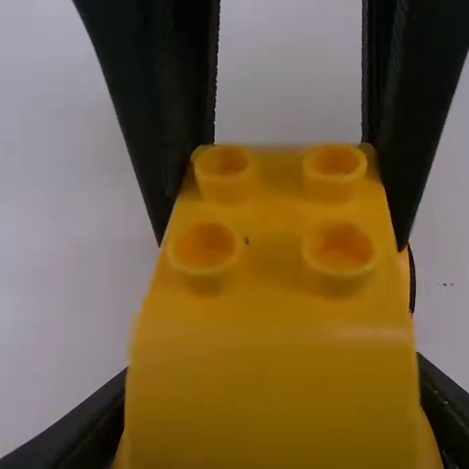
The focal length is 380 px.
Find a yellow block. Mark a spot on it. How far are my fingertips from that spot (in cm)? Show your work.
Where the fingertips would meet: at (277, 376), depth: about 9.5 cm
Yellow block: at (274, 362), depth: about 5.0 cm
Ahead = object depth - fingertip depth = 5.0 - 9.5 = -4.5 cm
Right of the fingertips: about -0.1 cm
Down from the fingertips: about -1.8 cm
Distance = sqrt(ahead^2 + right^2 + down^2) = sqrt((-4.5)^2 + (-0.1)^2 + (-1.8)^2) = 4.8 cm
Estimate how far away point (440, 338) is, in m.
0.11
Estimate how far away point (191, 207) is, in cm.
6.4
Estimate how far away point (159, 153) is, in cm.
6.2
